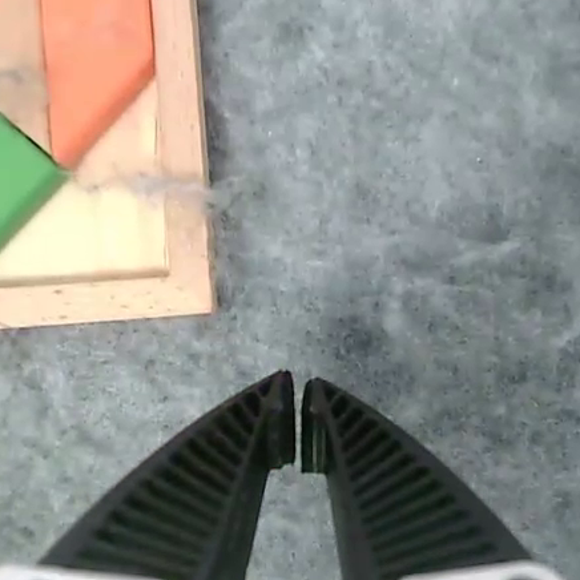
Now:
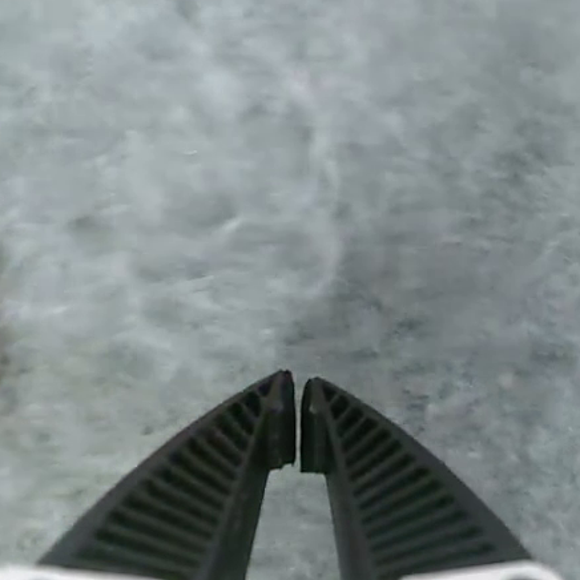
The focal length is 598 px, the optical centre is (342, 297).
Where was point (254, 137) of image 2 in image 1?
[542, 166]
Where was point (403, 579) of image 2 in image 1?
on the gripper
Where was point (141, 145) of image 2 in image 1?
[435, 133]
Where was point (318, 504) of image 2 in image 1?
hidden
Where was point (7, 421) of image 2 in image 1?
[220, 345]
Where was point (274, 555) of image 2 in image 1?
hidden
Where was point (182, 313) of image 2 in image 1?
[417, 306]
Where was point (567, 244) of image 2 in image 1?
out of view
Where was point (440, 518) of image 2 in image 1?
on the gripper
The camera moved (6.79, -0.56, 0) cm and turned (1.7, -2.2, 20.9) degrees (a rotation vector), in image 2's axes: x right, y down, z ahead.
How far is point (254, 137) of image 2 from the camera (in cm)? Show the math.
Same point in image 1: (542, 166)
Lens distortion: small
Corrected for the turn = (542, 166) rotated by (-1.7, 2.2, -20.9) degrees = (508, 116)
Parallax in x = 508 - 254 = 254 px
Pixels from centre = 508 - 342 = 166 px
Depth = (focal length × move right - pixels from centre × move ahead) / parallax = (598 × 6.79 - 166 × 0) / 254 = (4060.42 - 0) / 254 = 4060.42 / 254 = 16.0 cm
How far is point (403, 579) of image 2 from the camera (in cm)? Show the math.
Same point in image 1: it moves with the camera, so can't triangulate
Depth by eye ≈ 7.9 cm
